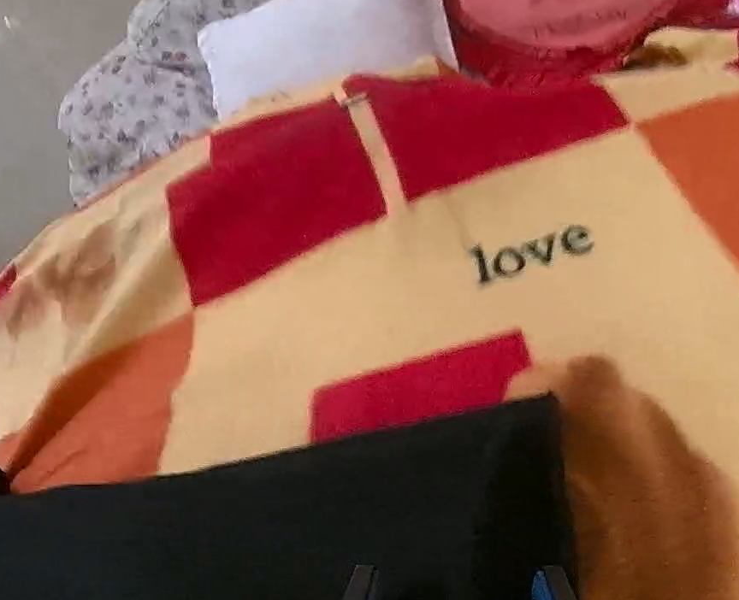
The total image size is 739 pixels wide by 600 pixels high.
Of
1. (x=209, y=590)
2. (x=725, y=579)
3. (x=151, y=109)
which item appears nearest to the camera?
(x=725, y=579)

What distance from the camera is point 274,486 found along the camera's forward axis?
0.151m

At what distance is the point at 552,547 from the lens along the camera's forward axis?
113mm

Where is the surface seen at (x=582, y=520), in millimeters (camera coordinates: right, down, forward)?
(58, 59, 127)

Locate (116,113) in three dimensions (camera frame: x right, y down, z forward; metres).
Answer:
(-0.500, -0.400, 0.923)

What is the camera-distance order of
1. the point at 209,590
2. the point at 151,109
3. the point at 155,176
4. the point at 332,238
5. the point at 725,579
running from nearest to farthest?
the point at 725,579 < the point at 209,590 < the point at 332,238 < the point at 155,176 < the point at 151,109

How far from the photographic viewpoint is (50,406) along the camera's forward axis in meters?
0.298

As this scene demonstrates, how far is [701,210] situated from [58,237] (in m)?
0.567

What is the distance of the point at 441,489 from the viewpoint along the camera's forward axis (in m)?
0.127

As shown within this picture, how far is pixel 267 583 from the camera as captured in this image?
12.6cm

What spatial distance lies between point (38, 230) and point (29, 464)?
4.645ft

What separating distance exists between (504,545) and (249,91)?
2.621 ft

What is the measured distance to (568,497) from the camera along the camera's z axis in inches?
4.96

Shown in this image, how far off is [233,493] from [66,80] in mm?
1416

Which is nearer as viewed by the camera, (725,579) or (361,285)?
(725,579)

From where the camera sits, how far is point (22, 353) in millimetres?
357

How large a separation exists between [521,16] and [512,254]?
633 millimetres

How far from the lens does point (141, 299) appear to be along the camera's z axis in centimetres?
31.4

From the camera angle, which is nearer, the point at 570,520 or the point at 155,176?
the point at 570,520

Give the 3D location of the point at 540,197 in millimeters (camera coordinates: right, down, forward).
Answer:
(80, -53, 245)

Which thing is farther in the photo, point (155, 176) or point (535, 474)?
point (155, 176)

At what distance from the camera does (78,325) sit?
0.332 metres

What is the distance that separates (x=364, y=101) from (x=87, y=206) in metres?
0.388
